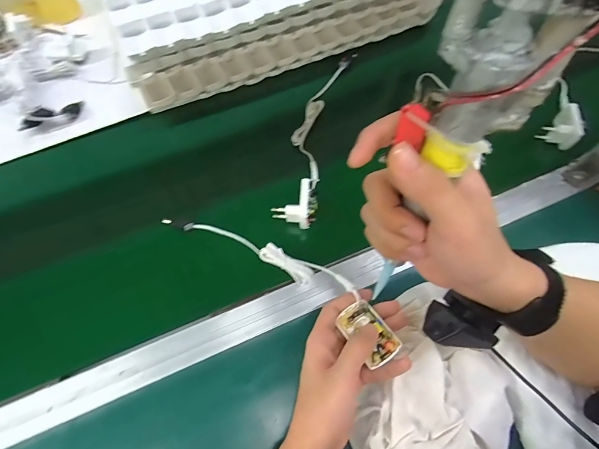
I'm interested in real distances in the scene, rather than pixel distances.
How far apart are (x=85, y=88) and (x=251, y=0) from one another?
304 millimetres

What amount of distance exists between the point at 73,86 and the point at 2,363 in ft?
1.589

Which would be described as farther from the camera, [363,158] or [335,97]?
[335,97]

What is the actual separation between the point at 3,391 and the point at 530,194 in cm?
88.8

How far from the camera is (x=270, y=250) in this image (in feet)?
1.334

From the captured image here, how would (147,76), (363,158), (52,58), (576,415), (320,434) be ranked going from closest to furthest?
(363,158)
(320,434)
(576,415)
(147,76)
(52,58)

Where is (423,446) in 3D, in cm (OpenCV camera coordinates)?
(10.5, 18.8, 27.8)

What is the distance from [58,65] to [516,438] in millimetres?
815

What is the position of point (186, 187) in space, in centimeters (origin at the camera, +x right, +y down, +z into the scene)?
(-17.9, -5.9, 52.4)

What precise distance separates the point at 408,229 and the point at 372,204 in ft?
0.093

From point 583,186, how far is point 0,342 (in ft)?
3.060

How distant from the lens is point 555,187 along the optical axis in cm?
45.4

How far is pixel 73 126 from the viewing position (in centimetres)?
51.5

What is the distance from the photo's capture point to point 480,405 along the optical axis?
0.976ft

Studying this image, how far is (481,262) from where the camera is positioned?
19.1cm

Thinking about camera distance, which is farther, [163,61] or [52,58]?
[52,58]

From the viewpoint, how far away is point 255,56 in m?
0.512

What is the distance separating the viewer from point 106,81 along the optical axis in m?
0.544

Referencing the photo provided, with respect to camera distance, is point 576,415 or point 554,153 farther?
point 554,153

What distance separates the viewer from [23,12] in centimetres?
59.2

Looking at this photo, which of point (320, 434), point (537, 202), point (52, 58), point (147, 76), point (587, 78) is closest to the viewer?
point (320, 434)

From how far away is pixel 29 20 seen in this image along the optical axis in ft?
1.952

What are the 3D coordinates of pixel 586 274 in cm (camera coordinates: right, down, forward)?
(34.1, 6.0, 39.1)
